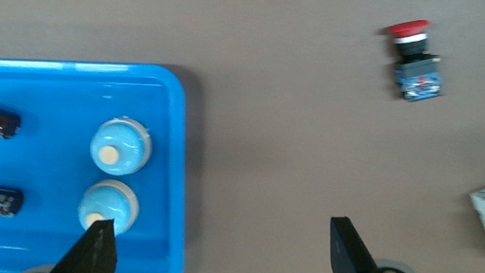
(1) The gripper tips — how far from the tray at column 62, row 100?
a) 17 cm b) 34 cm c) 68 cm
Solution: b
